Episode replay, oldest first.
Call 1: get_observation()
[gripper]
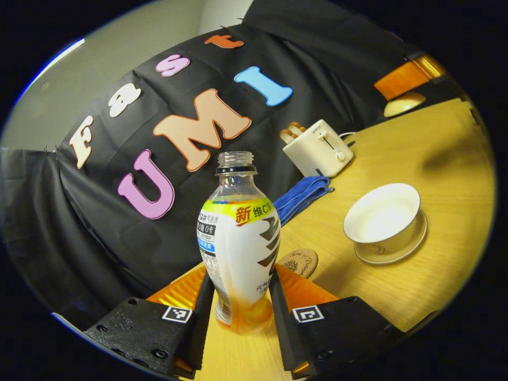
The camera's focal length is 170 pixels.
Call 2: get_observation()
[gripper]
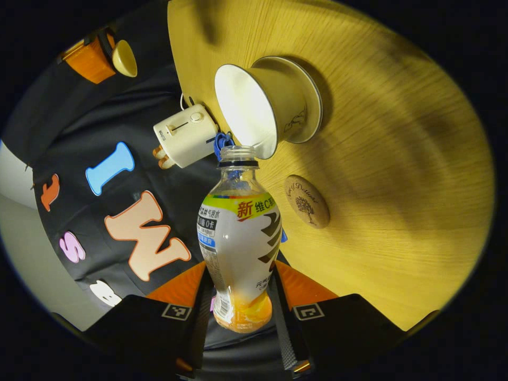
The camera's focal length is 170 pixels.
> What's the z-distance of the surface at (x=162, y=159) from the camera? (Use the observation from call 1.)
About 67.0 cm.
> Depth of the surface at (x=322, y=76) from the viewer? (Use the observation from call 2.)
About 9.2 cm.
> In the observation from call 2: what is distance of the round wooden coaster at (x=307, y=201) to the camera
About 23.3 cm.
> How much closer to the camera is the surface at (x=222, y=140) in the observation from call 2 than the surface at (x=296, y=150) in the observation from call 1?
11.1 cm.
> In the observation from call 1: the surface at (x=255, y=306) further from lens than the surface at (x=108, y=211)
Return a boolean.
False
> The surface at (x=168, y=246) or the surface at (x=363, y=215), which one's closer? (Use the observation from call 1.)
The surface at (x=363, y=215).
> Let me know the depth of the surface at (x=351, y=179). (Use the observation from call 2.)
About 14.1 cm.
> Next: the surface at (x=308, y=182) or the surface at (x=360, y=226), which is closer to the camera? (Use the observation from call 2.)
The surface at (x=360, y=226).
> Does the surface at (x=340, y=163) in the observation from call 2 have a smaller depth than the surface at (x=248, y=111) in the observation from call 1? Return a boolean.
True
